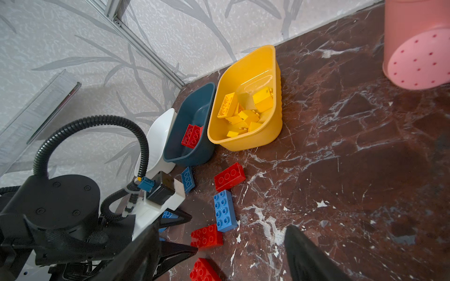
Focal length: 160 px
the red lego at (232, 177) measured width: 3.8cm
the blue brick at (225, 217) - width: 3.6cm
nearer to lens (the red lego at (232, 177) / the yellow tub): the red lego
